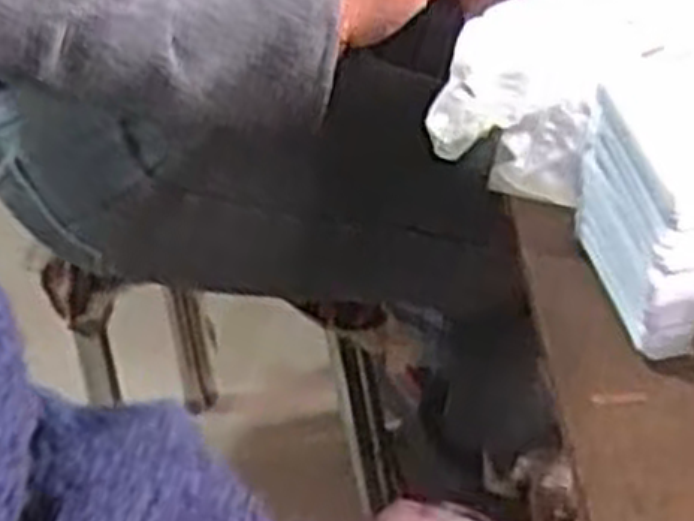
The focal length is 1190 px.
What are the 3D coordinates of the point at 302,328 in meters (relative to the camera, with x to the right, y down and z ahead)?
(-0.055, 0.089, 1.583)

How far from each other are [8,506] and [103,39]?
44.4cm

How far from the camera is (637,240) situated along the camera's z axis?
0.47 m

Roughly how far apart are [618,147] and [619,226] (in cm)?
3.3

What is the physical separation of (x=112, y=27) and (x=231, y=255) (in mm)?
285

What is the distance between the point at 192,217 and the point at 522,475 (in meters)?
0.32

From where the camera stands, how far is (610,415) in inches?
18.35

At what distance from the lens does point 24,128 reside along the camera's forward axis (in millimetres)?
950

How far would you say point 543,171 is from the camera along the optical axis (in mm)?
578

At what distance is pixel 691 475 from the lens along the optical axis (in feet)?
1.44

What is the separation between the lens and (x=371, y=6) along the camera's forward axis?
0.81 metres

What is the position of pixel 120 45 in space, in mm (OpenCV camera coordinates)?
(-129, -125, 712)

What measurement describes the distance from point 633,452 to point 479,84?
197 millimetres

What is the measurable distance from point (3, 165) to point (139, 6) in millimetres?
312

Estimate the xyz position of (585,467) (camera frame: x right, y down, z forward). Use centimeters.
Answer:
(9.2, 8.0, 45.2)

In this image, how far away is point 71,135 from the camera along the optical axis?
0.94 meters

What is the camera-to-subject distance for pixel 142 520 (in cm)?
32.9

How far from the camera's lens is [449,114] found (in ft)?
1.82
